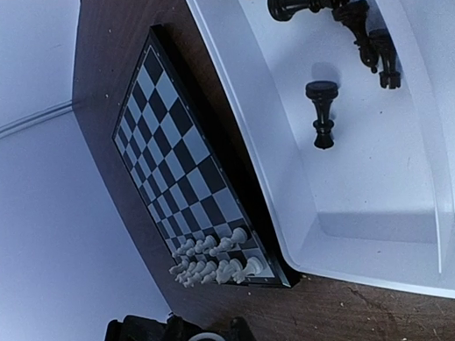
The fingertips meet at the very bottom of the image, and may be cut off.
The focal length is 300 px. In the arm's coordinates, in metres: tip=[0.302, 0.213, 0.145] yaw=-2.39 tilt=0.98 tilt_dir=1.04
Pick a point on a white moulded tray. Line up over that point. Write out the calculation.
White moulded tray: pixel (376, 209)
Going straight down, the gripper lands at: (386, 186)
Offset right in the image ≈ 0.001 m
Offset up in the image ≈ -0.018 m
Image right, in the arm's axes = (cos(yaw), sin(yaw)) = (cos(-2.39), sin(-2.39)) = (-0.731, -0.683)
Image up, in the arm's axes = (-sin(yaw), cos(yaw)) = (0.683, -0.731)
Move = offset right × image right + offset up × image up = 0.001 × (-0.731, -0.683) + (-0.018) × (0.683, -0.731) = (-0.013, 0.012) m
New position = tip + move = (0.302, 0.213) + (-0.013, 0.012) = (0.289, 0.225) m
Distance to move = √((-0.013)² + 0.012²) = 0.018 m
Lined up already (within 0.02 m)? 0.018 < 0.02, so yes
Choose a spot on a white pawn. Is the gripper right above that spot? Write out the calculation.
White pawn: pixel (255, 266)
Going straight down, the gripper lands at: (386, 186)
Offset right in the image ≈ -0.071 m
Offset up in the image ≈ -0.135 m
Image right, in the arm's axes = (cos(yaw), sin(yaw)) = (cos(-2.39), sin(-2.39)) = (-0.731, -0.683)
Image up, in the arm's axes = (-sin(yaw), cos(yaw)) = (0.683, -0.731)
Move = offset right × image right + offset up × image up = -0.071 × (-0.731, -0.683) + (-0.135) × (0.683, -0.731) = (-0.040, 0.147) m
New position = tip + move = (0.302, 0.213) + (-0.040, 0.147) = (0.262, 0.360) m
Distance to move = √((-0.040)² + 0.147²) = 0.152 m
Lined up (within 0.02 m)? 0.152 ≥ 0.02, so no
